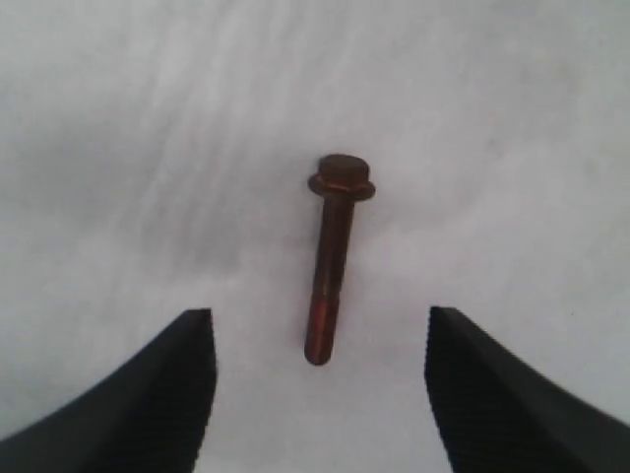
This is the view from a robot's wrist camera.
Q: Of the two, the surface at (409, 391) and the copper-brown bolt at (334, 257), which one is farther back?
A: The surface at (409, 391) is further.
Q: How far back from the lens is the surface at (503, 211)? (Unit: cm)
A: I'd estimate 17.4 cm.
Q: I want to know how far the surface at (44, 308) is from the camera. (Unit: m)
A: I'd estimate 0.139 m.
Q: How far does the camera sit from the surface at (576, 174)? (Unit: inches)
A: The camera is 7.0 in from the surface at (576, 174).
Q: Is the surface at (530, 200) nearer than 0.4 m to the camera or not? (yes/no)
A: Yes
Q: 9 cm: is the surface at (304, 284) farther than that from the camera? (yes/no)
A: Yes
